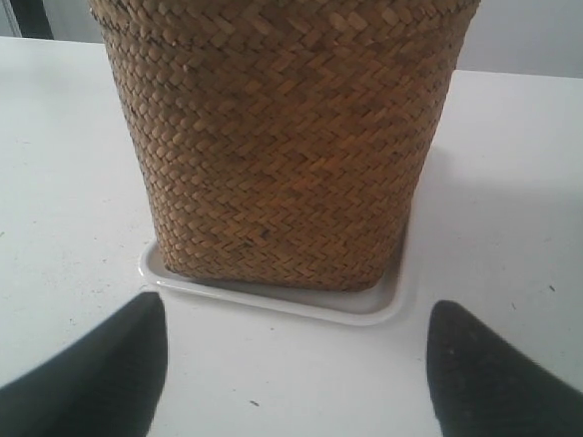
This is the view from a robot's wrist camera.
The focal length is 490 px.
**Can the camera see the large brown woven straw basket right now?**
Yes.

